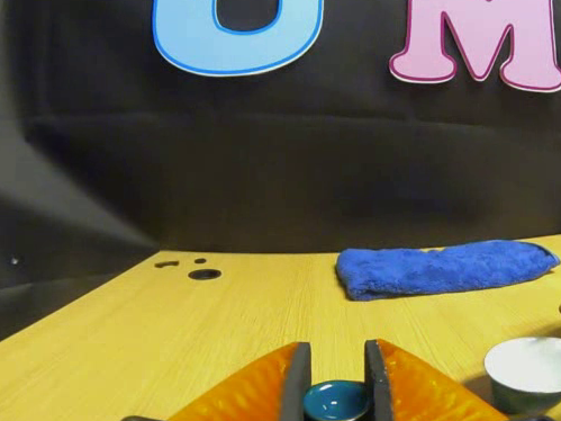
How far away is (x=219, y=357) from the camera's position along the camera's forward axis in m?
0.313

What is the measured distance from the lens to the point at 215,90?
561 millimetres

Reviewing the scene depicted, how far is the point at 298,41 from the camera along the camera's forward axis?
520mm

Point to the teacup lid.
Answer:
(336, 404)

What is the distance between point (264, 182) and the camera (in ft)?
2.038

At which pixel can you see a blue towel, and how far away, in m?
(442,267), 0.482 m

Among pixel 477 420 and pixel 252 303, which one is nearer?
pixel 477 420

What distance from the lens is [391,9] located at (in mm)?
498

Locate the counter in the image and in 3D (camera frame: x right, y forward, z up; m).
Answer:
[160, 330], at (-0.136, 0.363, -0.150)

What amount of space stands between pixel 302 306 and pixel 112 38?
1.902 feet

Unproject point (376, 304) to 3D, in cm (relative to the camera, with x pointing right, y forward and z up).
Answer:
(12.0, 44.2, -14.1)

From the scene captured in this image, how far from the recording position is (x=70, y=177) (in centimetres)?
61.4

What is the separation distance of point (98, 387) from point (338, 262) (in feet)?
1.422

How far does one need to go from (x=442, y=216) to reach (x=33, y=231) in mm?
812

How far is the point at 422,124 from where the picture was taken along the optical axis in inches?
22.33

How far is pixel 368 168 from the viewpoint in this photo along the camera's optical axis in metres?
0.601

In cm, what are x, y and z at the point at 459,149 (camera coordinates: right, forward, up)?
(31.9, 57.8, 12.2)

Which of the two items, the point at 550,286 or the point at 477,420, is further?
the point at 550,286

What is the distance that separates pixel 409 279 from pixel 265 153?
0.327 m

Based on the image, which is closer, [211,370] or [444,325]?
[211,370]
